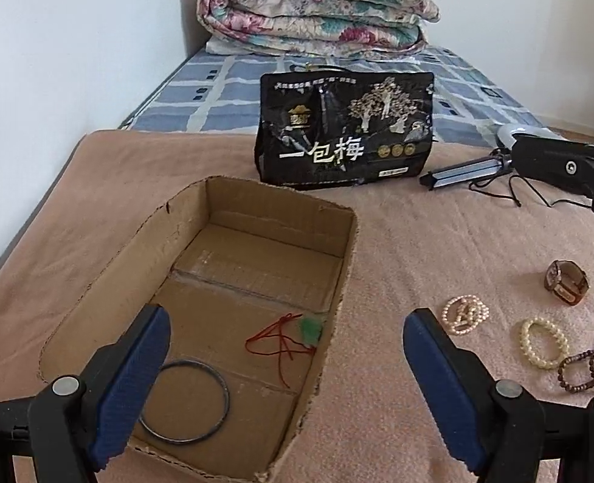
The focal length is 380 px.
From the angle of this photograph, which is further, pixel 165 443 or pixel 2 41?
pixel 2 41

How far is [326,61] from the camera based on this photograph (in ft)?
3.33

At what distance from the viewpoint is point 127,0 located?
576 millimetres

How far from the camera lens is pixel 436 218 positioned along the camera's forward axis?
0.45 metres

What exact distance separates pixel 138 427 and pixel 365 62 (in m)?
1.09

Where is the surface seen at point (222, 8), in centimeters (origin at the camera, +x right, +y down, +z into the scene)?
(-21.2, -67.4, 92.1)

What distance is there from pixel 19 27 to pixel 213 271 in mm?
387

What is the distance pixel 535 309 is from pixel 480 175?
9.64 inches

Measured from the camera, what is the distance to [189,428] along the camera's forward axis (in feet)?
0.77

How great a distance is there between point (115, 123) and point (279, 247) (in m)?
0.47

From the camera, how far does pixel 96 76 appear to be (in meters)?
0.53

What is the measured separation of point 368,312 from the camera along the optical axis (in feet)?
1.09

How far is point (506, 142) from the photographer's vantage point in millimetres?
598

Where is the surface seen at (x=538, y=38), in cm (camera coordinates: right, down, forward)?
(119.6, -95.3, 134.4)

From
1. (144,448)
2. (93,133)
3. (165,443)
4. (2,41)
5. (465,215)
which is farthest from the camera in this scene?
(93,133)

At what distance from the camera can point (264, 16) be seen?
954mm

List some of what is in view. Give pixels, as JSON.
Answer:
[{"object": "cardboard box", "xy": [331, 280]}, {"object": "dark ring", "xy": [185, 403]}, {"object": "red string", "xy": [279, 347]}]

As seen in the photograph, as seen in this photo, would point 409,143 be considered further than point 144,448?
Yes
